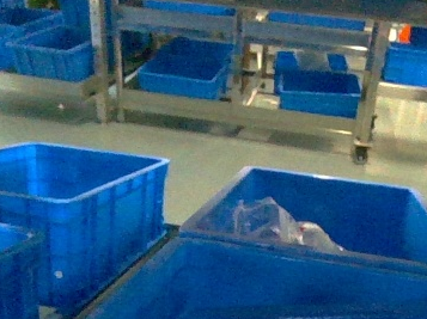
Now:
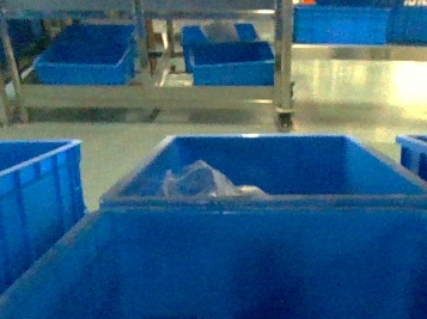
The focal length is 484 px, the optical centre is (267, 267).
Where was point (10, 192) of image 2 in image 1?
[105, 204]
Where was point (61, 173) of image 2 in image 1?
[148, 188]
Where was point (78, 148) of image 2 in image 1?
[166, 167]
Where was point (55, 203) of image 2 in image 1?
[139, 214]
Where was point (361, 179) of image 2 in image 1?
[415, 235]
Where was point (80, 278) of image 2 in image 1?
[155, 298]
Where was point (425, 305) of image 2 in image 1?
out of view
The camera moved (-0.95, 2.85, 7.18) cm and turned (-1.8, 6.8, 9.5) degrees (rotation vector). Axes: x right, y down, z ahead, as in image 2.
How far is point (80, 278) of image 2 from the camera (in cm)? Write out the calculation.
Match in image 1: (155, 298)
Lens distortion: small
With the camera's turn undone = (155, 298) rotated by (1.8, -6.8, -9.5) degrees = (99, 307)
Shift in y = 307 - 278 = 29 px
Pixels from centre = 307 - 267 = 40 px
Depth = (focal length * move down - pixels from centre * move ahead) / shift = (484 * 2.85 - 40 * 7.18) / 29 = (1379.4 - 287.2) / 29 = 1092.2 / 29 = 37.7 cm
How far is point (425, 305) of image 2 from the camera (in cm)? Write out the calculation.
Match in image 1: out of view, so can't triangulate
Estimated depth: about 44.2 cm
